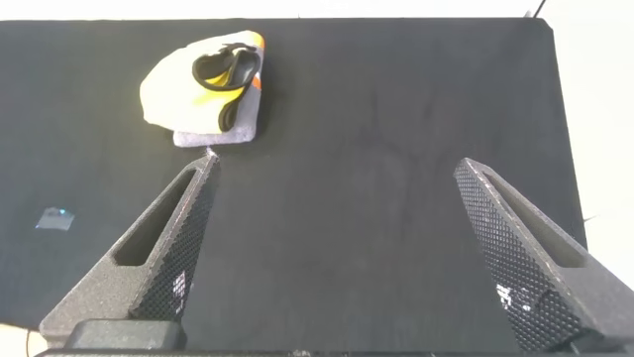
What is the depth value of the point at (544,287)? Use inches. A rough figure will do.
3 in.
What is the depth value of the point at (151,53)? Use inches. A rough figure will do.
25 in.
What is the depth value of the point at (77,315)? Use inches. A rough figure will do.
3 in.
